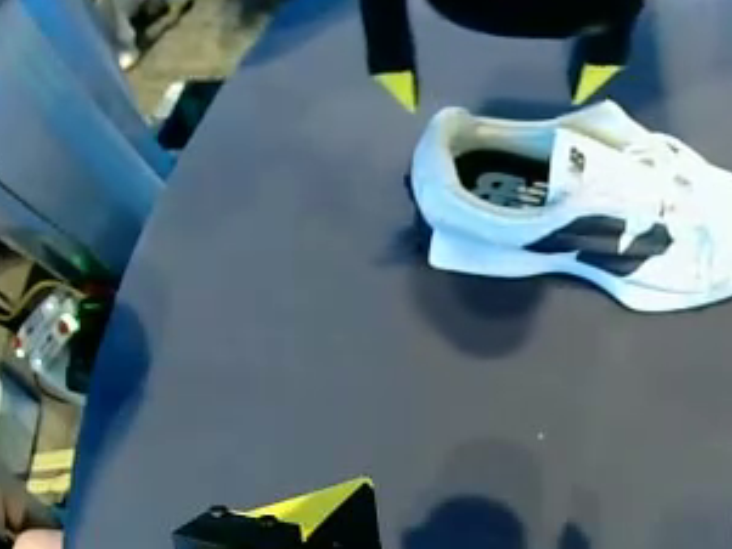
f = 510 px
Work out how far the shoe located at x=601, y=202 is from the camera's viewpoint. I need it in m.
0.282
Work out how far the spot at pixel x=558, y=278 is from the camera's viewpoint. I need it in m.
0.364
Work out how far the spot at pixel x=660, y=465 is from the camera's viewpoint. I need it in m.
0.295
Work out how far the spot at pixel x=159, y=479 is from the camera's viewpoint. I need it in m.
0.388
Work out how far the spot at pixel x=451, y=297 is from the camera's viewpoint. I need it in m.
0.380
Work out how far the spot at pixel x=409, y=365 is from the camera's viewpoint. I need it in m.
0.369
